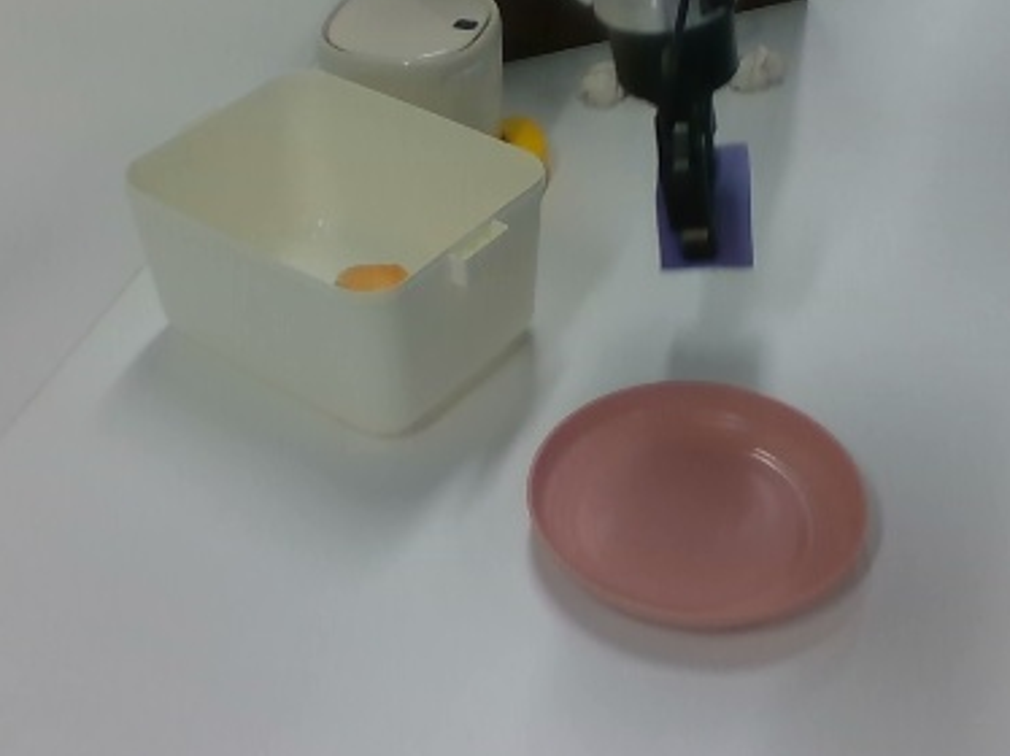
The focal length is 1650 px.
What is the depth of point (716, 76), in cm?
95.9
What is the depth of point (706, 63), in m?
0.950
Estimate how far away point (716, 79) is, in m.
0.960
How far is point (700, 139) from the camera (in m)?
0.987
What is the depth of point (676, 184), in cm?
96.4
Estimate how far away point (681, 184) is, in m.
0.963
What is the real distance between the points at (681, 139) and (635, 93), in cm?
3.9
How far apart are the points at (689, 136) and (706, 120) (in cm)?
2.6
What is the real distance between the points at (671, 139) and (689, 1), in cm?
9.6
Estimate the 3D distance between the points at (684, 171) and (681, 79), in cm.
5.3
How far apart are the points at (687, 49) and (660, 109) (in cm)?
4.4
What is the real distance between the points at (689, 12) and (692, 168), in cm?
9.3
